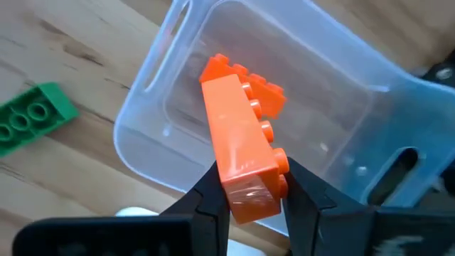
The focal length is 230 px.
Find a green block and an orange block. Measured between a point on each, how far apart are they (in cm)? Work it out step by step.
Green block: pixel (35, 113), depth ≈ 17.5 cm
Orange block: pixel (253, 166), depth ≈ 8.1 cm
Gap in the image plane ≈ 16.0 cm
Depth gap = 17.5 - 8.1 = 9.4 cm
Distance = √(gap in the image plane² + depth gap²) = √(16.0² + 9.4²) = 18.6 cm
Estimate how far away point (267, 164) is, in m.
0.081
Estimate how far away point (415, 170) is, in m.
0.203
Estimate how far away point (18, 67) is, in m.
0.182
